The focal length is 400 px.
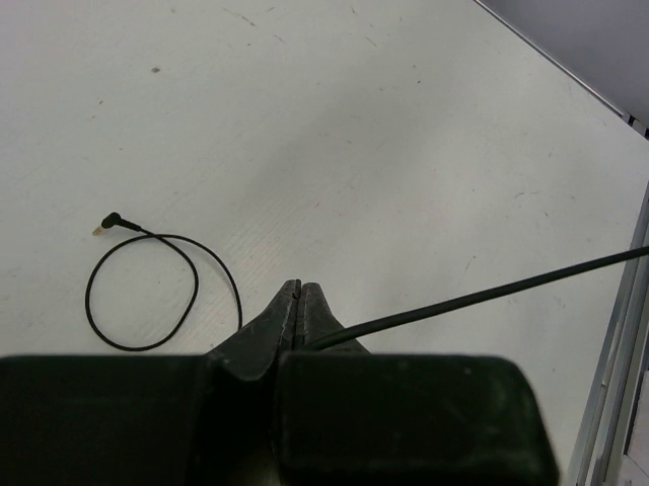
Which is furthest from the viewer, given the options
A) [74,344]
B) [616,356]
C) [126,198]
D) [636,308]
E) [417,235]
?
[636,308]

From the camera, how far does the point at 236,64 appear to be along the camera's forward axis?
1.207 feet

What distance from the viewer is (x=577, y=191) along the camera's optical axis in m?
0.446

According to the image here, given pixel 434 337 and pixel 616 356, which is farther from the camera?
pixel 616 356

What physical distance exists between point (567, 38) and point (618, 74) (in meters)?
0.086

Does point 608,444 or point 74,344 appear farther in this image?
point 608,444

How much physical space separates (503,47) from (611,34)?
0.159 meters

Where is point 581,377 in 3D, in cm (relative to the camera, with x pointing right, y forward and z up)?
(24.2, 36.1, -12.0)

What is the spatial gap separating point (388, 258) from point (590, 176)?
0.983ft

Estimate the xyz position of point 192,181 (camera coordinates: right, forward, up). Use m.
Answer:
(-0.099, 0.315, 0.052)

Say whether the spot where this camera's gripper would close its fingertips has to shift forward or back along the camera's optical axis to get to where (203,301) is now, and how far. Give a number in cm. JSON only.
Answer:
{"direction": "forward", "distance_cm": 13.7}

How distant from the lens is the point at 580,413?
1.137 ft

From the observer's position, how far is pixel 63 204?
0.280 m

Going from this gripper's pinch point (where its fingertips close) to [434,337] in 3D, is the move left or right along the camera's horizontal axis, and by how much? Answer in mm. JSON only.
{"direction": "right", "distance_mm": 103}

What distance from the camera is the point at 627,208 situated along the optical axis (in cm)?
46.2

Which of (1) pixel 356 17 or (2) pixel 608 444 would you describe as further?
(1) pixel 356 17

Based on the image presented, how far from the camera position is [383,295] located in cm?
33.0

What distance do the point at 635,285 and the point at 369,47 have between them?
38.8 cm

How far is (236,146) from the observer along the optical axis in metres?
0.338

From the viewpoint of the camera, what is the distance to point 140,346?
264 millimetres

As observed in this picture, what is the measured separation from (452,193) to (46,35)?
38.0 cm

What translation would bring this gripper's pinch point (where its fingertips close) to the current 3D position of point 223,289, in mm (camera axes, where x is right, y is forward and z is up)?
(-63, 144, -14)

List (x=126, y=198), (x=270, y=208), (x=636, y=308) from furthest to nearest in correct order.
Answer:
(x=636, y=308)
(x=270, y=208)
(x=126, y=198)

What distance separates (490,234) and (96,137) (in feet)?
1.169

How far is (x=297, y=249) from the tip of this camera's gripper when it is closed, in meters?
0.173

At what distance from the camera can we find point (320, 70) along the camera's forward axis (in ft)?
1.300

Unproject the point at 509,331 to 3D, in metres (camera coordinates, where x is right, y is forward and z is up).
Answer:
(0.172, 0.354, -0.076)
